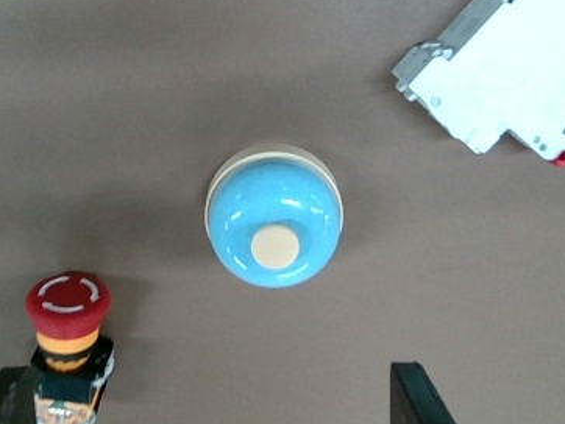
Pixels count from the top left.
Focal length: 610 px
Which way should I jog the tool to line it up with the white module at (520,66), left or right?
Pretty sure it's right.
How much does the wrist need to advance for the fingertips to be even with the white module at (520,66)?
0.077 metres from the fingertips.
